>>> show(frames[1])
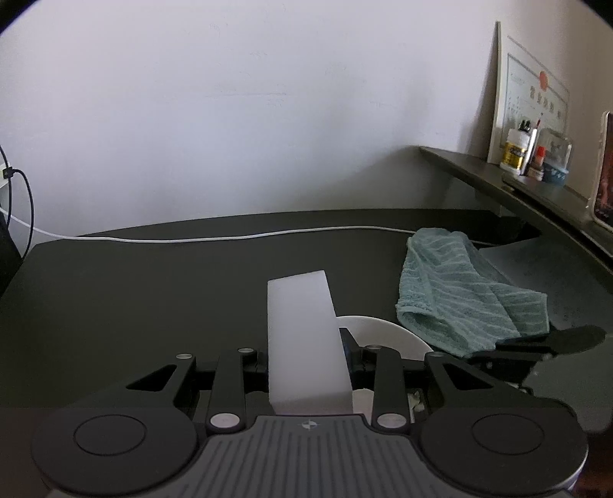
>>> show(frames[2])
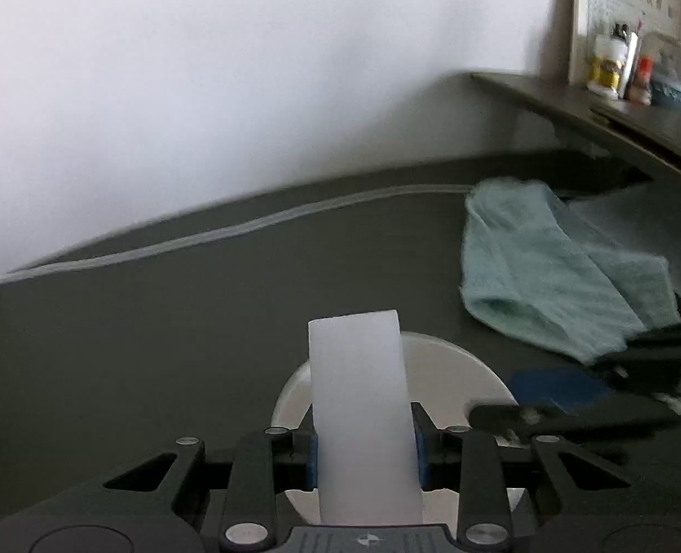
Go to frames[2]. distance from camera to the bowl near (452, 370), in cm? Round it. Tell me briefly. Roughly 20 cm from the viewpoint.
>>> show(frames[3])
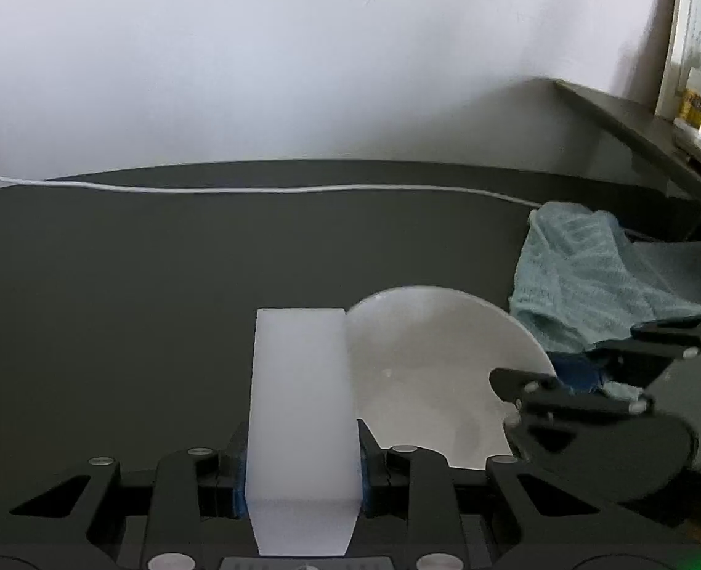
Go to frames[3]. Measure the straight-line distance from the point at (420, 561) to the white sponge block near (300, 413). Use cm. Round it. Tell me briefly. Around 7 cm, point to point.
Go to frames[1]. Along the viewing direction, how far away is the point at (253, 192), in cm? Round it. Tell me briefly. Approximately 42 cm.
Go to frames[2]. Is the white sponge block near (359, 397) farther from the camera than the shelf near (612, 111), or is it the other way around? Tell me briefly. The shelf sits farther back.
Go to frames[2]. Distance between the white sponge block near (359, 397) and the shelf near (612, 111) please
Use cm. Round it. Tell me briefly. Estimated: 37 cm.
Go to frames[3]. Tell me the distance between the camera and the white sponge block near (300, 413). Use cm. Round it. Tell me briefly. About 12 cm from the camera.
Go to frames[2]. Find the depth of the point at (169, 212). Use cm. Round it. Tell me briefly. It's 42 cm away.
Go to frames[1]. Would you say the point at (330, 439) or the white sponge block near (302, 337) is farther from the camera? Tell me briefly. The white sponge block near (302, 337) lies farther out.
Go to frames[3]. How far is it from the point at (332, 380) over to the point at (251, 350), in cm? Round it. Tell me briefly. Close to 14 cm.
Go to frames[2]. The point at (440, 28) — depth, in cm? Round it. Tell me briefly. I'd estimate 42 cm.
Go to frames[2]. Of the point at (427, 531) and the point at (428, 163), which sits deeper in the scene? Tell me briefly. The point at (428, 163) sits farther back.
